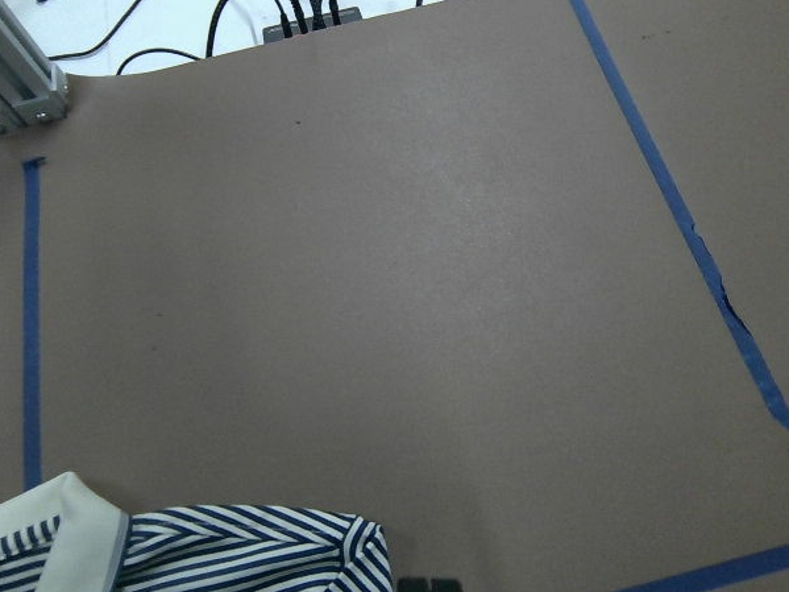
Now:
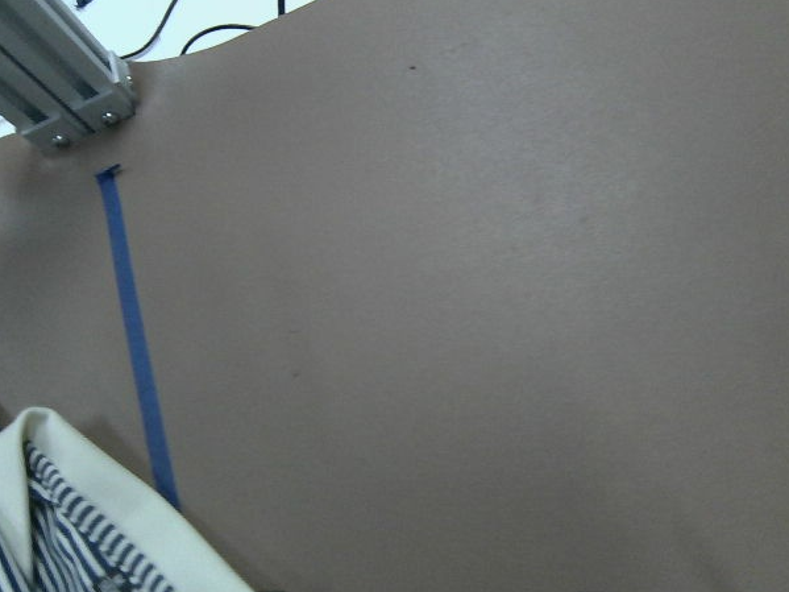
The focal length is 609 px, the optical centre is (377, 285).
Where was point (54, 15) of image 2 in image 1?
[7, 30]
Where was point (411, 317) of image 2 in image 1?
[254, 318]
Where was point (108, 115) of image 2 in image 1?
[42, 115]
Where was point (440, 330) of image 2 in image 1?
[274, 331]
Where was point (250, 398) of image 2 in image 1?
[116, 363]
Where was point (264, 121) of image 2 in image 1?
[172, 144]
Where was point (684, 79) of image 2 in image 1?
[492, 172]
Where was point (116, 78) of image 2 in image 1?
[54, 86]
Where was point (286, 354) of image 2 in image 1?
[151, 332]
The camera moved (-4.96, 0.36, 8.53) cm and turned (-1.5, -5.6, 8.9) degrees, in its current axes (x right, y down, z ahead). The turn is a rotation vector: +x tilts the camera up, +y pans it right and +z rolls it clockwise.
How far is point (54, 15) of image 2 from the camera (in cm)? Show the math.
In image 1: (7, 30)
Lens distortion: small
With the camera's turn undone = (7, 30) rotated by (1.5, 5.6, -8.9) degrees = (47, 79)
Disparity in y = 79 - 15 = 64 px
Pixels from centre = 79 - 285 = -206 px
Depth = (focal length * move down - pixels from centre * move ahead) / disparity = (609 * 0.36 - (-206) * 8.53) / 64 = (219.24 - (-1757.18)) / 64 = 1976.42 / 64 = 30.9 cm
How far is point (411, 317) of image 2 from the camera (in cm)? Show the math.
In image 1: (254, 318)
Lens distortion: small
With the camera's turn undone = (254, 318) rotated by (1.5, 5.6, -8.9) degrees = (320, 315)
Disparity in x = 320 - 411 = -91 px
Pixels from centre = 320 - 377 = -57 px
Depth = (focal length * move right - pixels from centre * move ahead) / disparity = (609 * (-4.96) - (-57) * 8.53) / (-91) = (-3020.64 - (-486.21)) / (-91) = -2534.43 / (-91) = 27.9 cm
